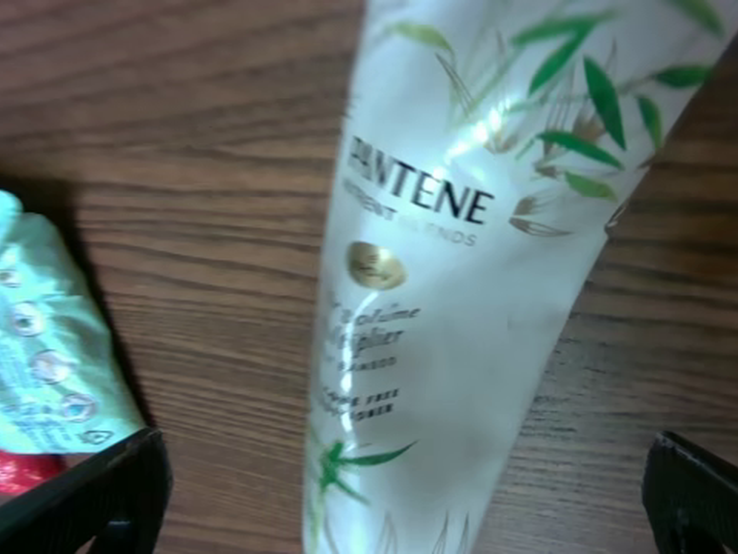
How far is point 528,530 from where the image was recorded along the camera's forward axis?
0.547ft

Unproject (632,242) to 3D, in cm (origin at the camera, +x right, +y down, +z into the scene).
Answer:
(6.2, -0.8, 11.3)

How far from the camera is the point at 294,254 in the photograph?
15.1 cm

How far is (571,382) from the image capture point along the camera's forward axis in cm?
13.5

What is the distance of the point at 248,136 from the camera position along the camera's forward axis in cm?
13.9

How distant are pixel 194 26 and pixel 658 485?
0.485 feet

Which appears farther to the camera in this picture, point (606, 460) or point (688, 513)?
point (606, 460)

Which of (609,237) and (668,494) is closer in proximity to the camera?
(668,494)

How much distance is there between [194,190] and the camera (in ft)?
0.506

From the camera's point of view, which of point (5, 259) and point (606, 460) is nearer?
point (606, 460)

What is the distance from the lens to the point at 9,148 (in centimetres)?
17.6

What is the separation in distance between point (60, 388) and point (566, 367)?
0.572ft

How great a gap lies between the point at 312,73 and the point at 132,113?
0.199 feet

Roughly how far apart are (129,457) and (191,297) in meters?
0.095

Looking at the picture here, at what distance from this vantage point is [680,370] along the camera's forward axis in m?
0.122

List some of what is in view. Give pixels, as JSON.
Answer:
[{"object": "tube", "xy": [440, 277]}]

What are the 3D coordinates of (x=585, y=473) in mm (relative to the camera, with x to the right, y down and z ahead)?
(66, 60, 147)

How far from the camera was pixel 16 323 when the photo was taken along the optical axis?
177 mm
